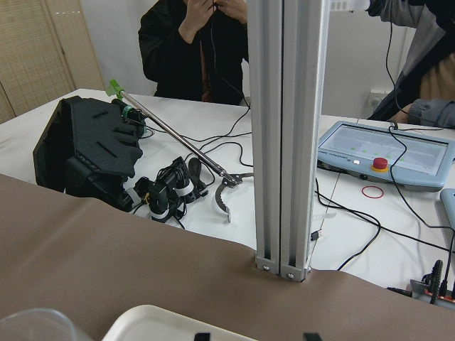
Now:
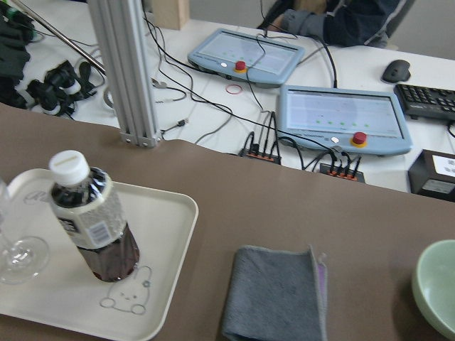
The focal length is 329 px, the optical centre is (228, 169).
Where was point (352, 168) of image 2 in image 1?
out of view
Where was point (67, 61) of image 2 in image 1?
[181, 158]
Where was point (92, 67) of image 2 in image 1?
[202, 164]
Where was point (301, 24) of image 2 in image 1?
[439, 114]
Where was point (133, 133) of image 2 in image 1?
[275, 260]
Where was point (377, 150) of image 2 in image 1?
out of view
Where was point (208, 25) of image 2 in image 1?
[323, 117]
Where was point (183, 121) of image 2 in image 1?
[316, 234]
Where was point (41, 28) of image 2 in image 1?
[152, 124]
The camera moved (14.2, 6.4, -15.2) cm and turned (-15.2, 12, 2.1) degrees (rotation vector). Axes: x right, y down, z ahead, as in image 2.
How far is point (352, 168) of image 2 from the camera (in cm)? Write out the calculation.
Same point in image 1: out of view, so can't triangulate
Estimated depth ~ 69.8 cm
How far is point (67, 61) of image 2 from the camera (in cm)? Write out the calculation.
Same point in image 1: (181, 158)
Lens distortion: small
Corrected for the turn = (181, 158) rotated by (15.2, -12, -2.1) degrees = (101, 67)
Parallax in x = 101 - 67 = 34 px
Pixels from centre = 101 - 228 = -127 px
Depth = (focal length * move right - pixels from centre * move ahead) / parallax = (329 * 14.2 - (-127) * (-15.2)) / 34 = (4671.8 - 1930.4) / 34 = 2741.4 / 34 = 80.6 cm
